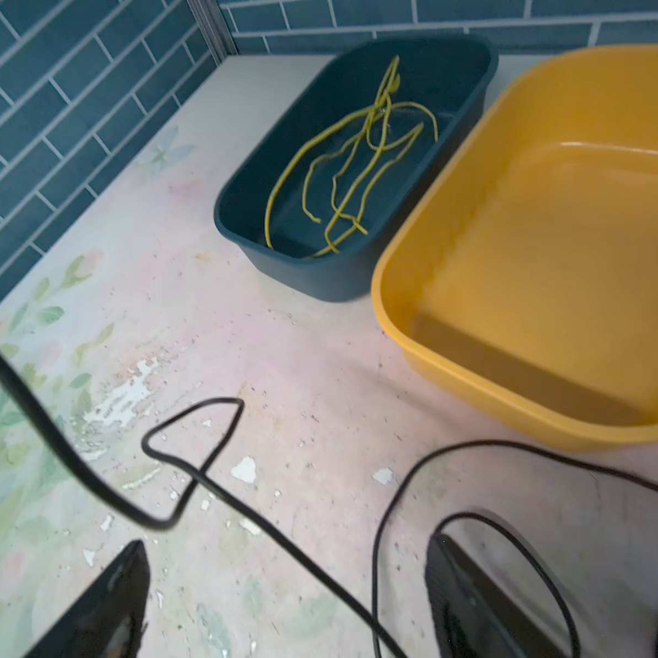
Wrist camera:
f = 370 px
<question>As seen in the picture, which way should the gripper move horizontally to close the gap between itself and the blue bin at (447, 67)?</question>
<answer>right</answer>
<question>Within the camera frame, is the blue bin at (447, 67) situated up or down from the yellow bin at (586, 277)?</question>
<answer>up</answer>
<question>gripper close to the yellow bin at (586, 277): should it move right or left to back off?</question>
<answer>left</answer>
